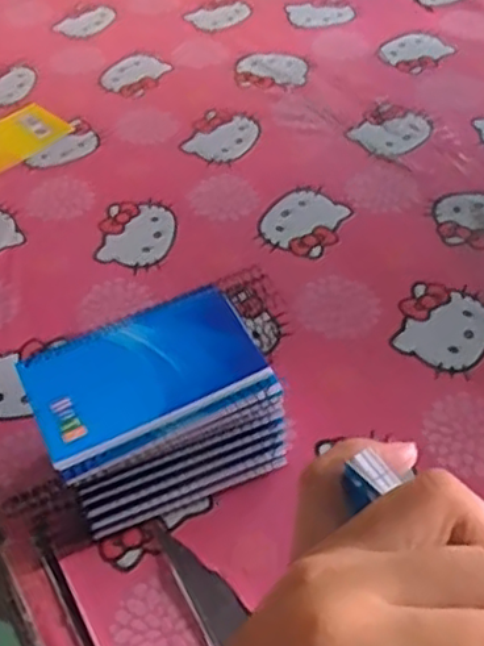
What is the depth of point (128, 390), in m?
0.466
